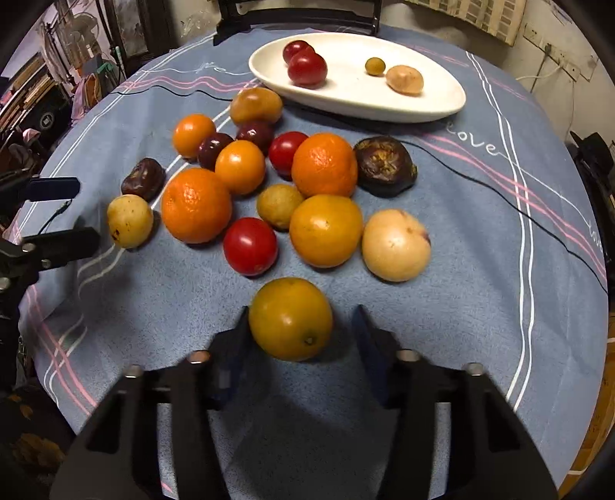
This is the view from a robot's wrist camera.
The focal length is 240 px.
Locate the tablecloth with one point. 481,308
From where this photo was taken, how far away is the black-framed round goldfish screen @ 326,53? black-framed round goldfish screen not found
How far into the scene is the yellow-green fruit @ 290,318, counting from the camera? around 8.7 centimeters
